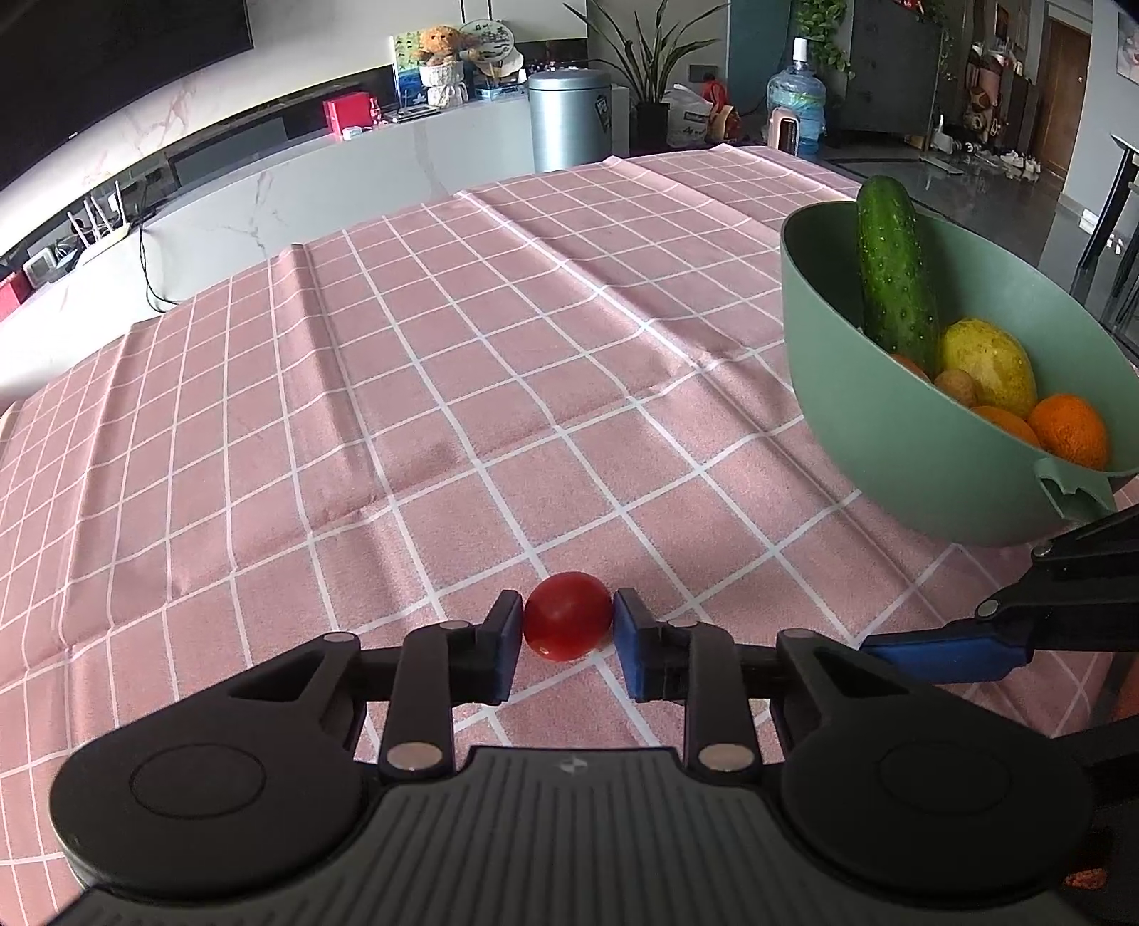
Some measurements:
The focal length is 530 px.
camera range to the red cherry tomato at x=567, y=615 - 14.8 centimeters
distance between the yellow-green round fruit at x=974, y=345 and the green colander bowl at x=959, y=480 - 9.8 centimeters
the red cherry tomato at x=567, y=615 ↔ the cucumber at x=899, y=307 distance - 18.8 centimeters
